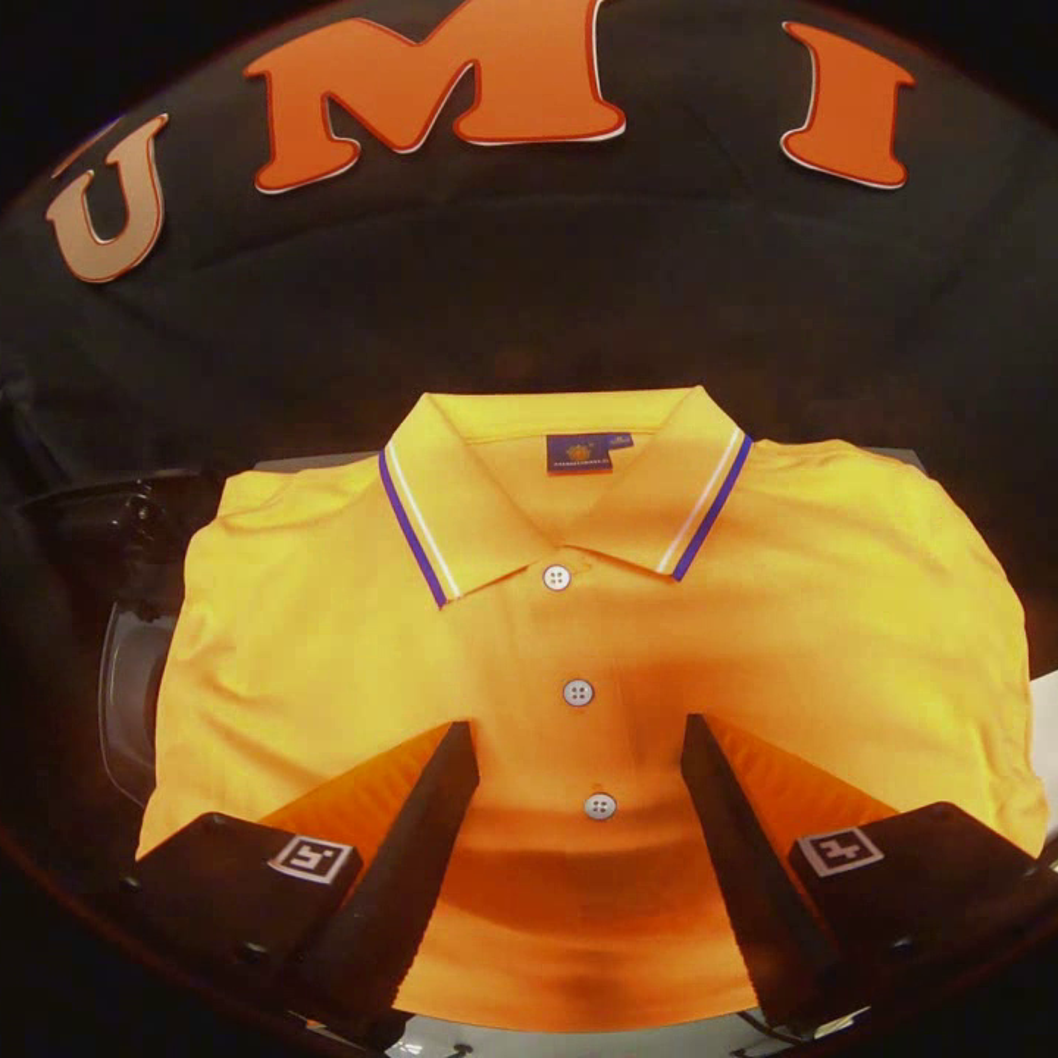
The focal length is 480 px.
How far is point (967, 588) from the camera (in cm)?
18.0
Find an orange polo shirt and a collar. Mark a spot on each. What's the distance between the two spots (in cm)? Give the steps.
Orange polo shirt: pixel (588, 570), depth ≈ 19.7 cm
Collar: pixel (470, 534), depth ≈ 20.9 cm
Offset in the image plane ≈ 5.5 cm
Depth offset = 20.9 − 19.7 = 1.2 cm
Straight-line distance = √(offset in the image plane² + depth offset²) = √(5.5² + 1.2²) = 5.6 cm
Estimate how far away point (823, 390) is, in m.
0.538
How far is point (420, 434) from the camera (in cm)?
24.7
